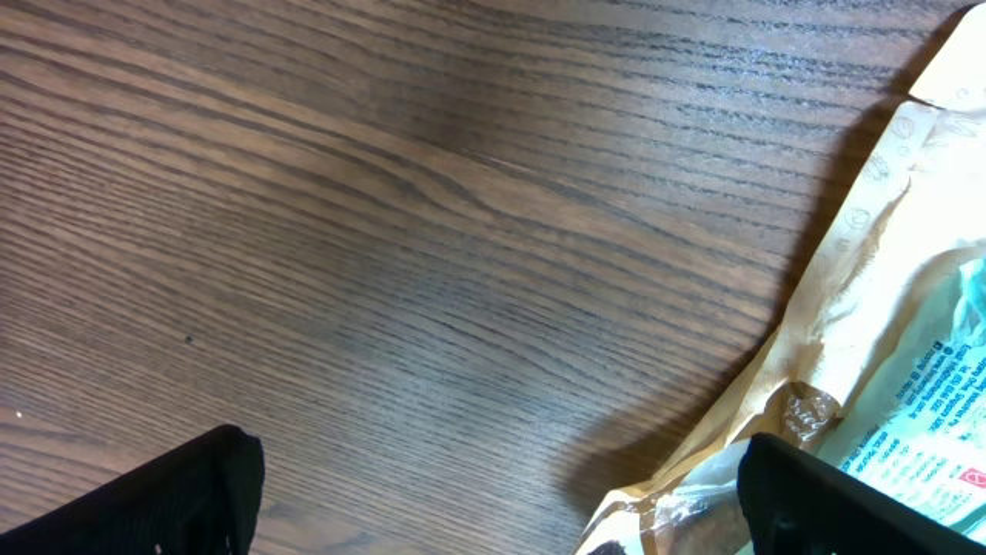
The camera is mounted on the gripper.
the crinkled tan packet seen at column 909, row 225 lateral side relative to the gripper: Right
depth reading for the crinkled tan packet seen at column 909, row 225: 5 inches
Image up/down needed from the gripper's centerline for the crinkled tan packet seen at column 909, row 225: Up
